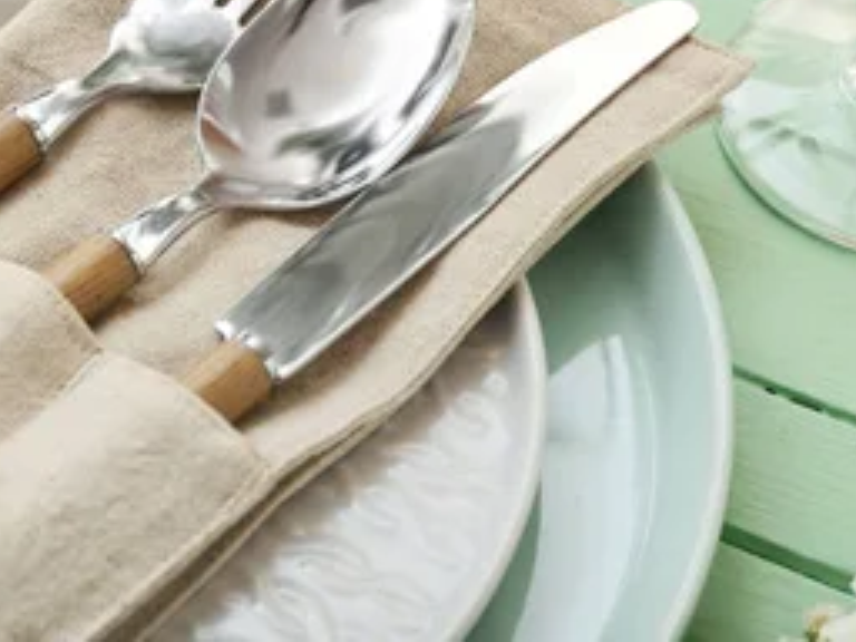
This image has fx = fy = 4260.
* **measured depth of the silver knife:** 708 millimetres
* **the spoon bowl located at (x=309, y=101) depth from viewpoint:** 725 millimetres
